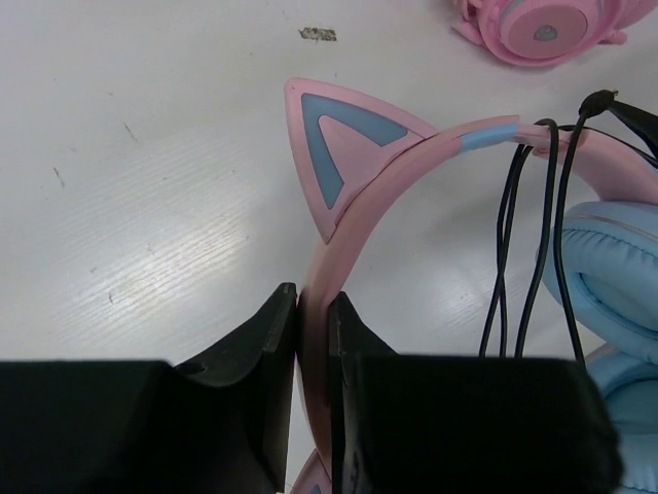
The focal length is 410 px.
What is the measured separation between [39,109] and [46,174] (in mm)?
49

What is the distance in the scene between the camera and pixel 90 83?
0.311m

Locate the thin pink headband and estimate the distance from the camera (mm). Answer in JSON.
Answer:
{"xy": [411, 166], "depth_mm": 129}

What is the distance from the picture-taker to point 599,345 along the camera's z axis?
1.309ft

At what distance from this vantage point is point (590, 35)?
0.992 feet

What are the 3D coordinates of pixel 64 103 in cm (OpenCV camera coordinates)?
(-20.5, -11.4, 30.9)

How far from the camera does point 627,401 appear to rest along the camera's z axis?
168 millimetres

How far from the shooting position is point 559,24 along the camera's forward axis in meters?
0.295

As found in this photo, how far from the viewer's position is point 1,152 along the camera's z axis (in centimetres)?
30.3

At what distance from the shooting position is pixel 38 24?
303 mm

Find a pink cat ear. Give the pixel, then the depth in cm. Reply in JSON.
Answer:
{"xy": [339, 154], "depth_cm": 13.0}

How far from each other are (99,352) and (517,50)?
420mm

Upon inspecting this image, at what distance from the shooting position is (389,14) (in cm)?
34.7

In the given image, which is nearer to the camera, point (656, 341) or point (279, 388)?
point (279, 388)

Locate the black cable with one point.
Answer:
(503,259)

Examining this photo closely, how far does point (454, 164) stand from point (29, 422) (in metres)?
0.371

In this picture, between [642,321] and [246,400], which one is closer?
[246,400]

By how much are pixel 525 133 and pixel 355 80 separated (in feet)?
0.775

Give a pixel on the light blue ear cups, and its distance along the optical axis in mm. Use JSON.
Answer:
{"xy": [607, 268], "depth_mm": 161}

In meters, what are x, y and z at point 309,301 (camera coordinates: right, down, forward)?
(-0.006, 0.016, 0.130)

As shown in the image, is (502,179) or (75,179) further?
(502,179)
